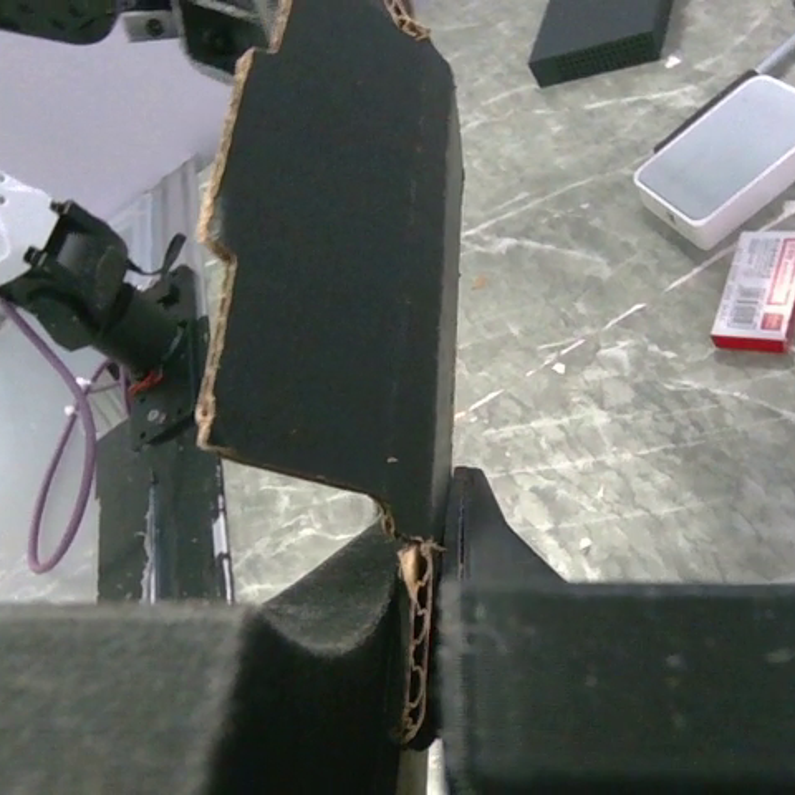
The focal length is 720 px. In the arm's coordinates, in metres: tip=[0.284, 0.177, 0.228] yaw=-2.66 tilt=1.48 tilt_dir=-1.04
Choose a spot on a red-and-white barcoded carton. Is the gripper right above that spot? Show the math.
Red-and-white barcoded carton: pixel (774, 255)
Going straight down, the gripper lands at: (690, 691)
Offset right in the image ≈ 0.082 m
Offset up in the image ≈ 0.207 m
Image right, in the arm's axes = (cos(yaw), sin(yaw)) = (cos(-2.66), sin(-2.66)) = (-0.886, -0.463)
Image up, in the arm's axes = (-sin(yaw), cos(yaw)) = (0.463, -0.886)
Move = offset right × image right + offset up × image up = 0.082 × (-0.886, -0.463) + 0.207 × (0.463, -0.886) = (0.023, -0.221) m
New position = tip + move = (0.284, 0.177) + (0.023, -0.221) = (0.307, -0.044) m
Length of the move = √(0.023² + (-0.221)²) = 0.222 m
Lined up (within 0.02 m)? 0.222 ≥ 0.02, so no
